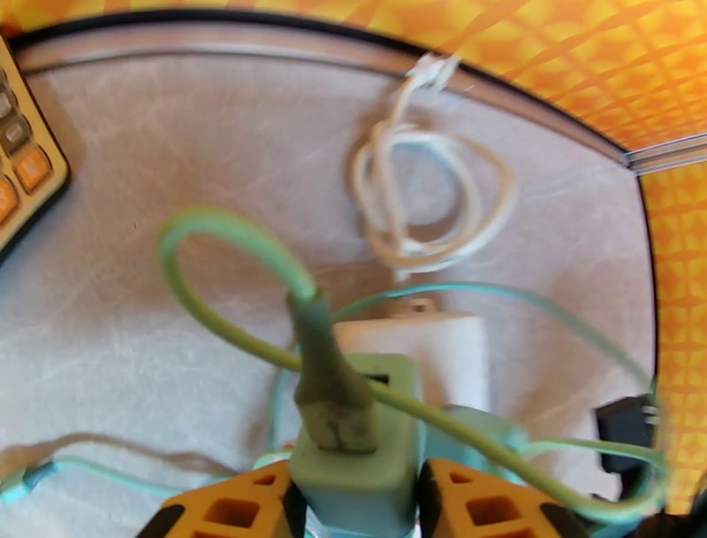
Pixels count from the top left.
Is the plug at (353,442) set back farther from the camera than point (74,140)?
No.
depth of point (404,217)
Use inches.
~7.7 in.
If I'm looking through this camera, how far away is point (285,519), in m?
~0.062 m.
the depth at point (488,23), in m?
~0.195 m.
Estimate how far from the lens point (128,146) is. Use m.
~0.130 m.
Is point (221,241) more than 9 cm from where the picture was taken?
Yes.
